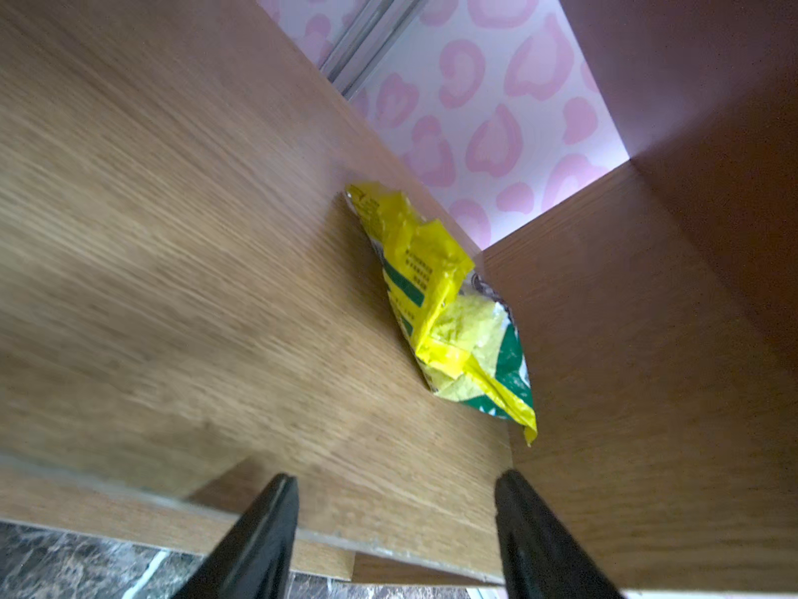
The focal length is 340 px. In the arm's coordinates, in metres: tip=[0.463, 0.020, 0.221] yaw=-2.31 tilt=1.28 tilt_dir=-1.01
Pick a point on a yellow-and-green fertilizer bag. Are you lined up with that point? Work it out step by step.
Yellow-and-green fertilizer bag: pixel (457, 325)
Going straight down, the gripper lands at: (322, 513)
Gap right in the picture ≈ 0.038 m
Gap up in the picture ≈ 0.074 m
Picture right, in the arm's axes = (cos(yaw), sin(yaw)) = (cos(-2.31), sin(-2.31)) = (-0.674, -0.739)
Picture up, in the arm's axes = (-sin(yaw), cos(yaw)) = (0.739, -0.674)
Move = gap right × picture right + gap up × picture up = 0.038 × (-0.674, -0.739) + 0.074 × (0.739, -0.674) = (0.029, -0.078) m
Target = tip + move = (0.463, 0.020) + (0.029, -0.078) = (0.492, -0.058) m
Length of the move = √(0.029² + (-0.078)²) = 0.083 m
Lined up (within 0.02 m)? 0.083 ≥ 0.02, so no
